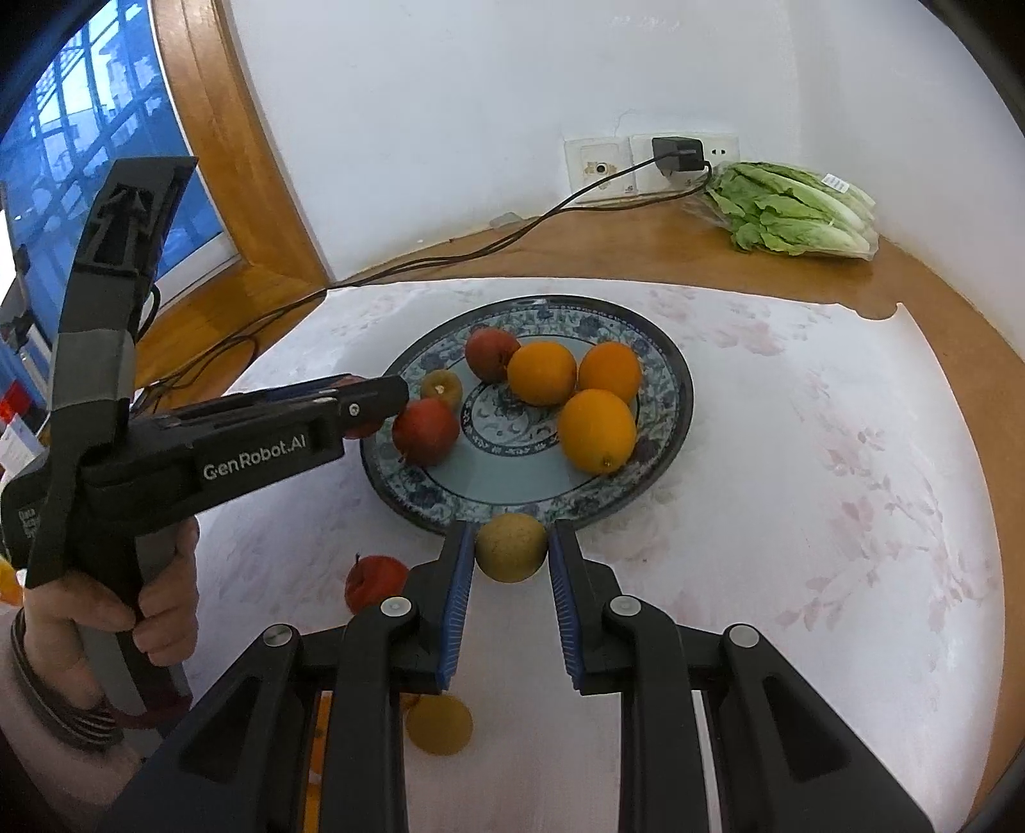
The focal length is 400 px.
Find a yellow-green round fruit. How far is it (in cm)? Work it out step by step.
Pixel: (511, 545)
Endpoints: (511, 512), (511, 583)
Size in pixels = 583 - 512 = 71 px
Physical size ≈ 2.3 cm
Distance = focal length · physical size / size in pixels = 400 · 2.3 / 71 = 13.0 cm
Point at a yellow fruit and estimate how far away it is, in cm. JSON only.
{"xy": [439, 725], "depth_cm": 10.3}
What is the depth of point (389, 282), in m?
0.406
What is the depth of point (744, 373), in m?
0.200
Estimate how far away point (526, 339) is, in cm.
25.1
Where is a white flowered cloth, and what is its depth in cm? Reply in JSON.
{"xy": [833, 513], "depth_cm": 13.1}
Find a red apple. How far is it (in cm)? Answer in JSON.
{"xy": [426, 430], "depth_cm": 17.9}
